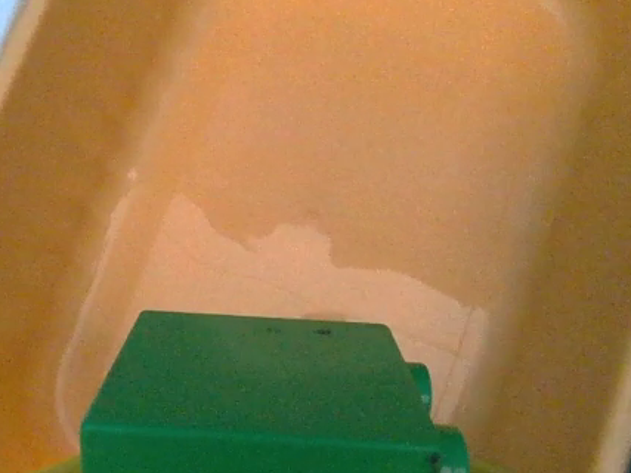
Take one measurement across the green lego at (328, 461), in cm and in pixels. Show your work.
Actual size ~ 4.3 cm
Opposite edges: (83, 461), (466, 461)
Size in the image = 466 - 83 = 383 px
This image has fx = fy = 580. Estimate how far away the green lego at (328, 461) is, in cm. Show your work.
Distance = focal length * actual size / size in the image = 580 * 4.3 / 383 = 6.5 cm
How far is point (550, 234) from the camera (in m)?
0.177
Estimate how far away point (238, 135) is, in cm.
20.1
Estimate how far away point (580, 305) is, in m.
0.147
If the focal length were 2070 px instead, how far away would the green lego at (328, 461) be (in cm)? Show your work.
Distance = focal length * actual size / size in the image = 2070 * 4.3 / 383 = 23.2 cm
